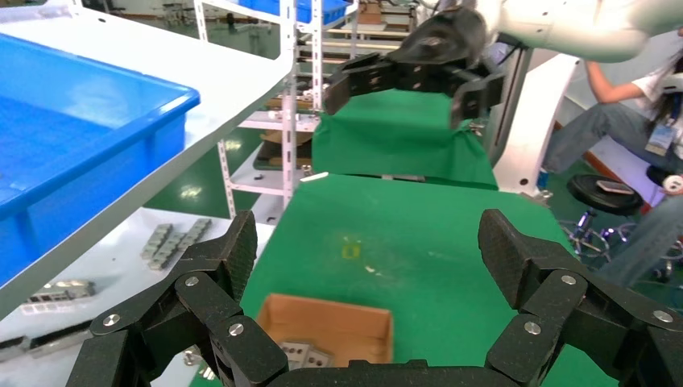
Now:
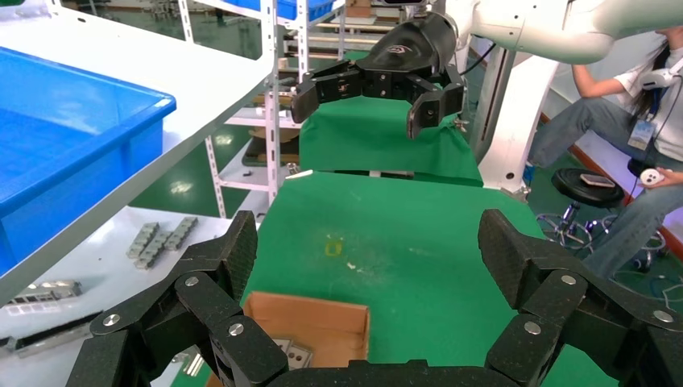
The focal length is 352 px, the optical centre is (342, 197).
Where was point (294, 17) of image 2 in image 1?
[309, 20]
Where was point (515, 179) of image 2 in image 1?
[529, 185]
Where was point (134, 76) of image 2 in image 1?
[153, 74]
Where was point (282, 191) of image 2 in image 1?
[297, 193]
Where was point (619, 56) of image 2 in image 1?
[635, 62]
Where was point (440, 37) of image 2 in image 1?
[473, 30]
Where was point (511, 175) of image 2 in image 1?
[524, 181]
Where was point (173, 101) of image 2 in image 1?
[197, 95]
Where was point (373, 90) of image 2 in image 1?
[405, 83]
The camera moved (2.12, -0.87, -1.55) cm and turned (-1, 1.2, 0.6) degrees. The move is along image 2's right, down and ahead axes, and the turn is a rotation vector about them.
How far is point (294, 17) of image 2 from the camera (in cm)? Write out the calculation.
Same point in image 1: (309, 20)
Lens distortion: small
With the camera's turn undone = (309, 20) rotated by (1, -1.2, -0.6) degrees = (299, 12)
Disparity in x = 299 - 294 = 5 px, too small to triangulate
Estimated depth: about 133.6 cm
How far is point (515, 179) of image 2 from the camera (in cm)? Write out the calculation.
Same point in image 1: (529, 185)
Lens distortion: small
With the camera's turn undone = (529, 185) rotated by (1, -1.2, -0.6) degrees = (520, 177)
Disparity in x = 520 - 515 = 5 px, too small to triangulate
Estimated depth: about 209.3 cm
